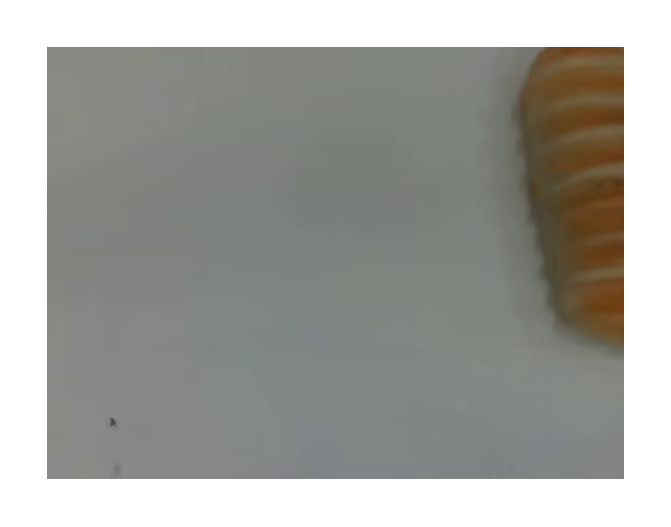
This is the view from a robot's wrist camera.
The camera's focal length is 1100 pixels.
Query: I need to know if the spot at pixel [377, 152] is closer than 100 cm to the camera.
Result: Yes.
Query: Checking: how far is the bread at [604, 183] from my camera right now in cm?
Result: 47.2 cm.
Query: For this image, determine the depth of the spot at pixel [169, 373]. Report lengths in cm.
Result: 48.9 cm.
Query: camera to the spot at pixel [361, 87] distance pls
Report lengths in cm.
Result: 54.0 cm.
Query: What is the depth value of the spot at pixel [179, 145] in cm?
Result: 53.1 cm.
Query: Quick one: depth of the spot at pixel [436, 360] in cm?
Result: 48.7 cm.
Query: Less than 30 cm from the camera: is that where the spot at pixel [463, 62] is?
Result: No.
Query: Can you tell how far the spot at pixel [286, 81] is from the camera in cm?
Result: 54.2 cm.
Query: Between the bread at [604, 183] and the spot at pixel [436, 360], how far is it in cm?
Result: 10.6 cm.
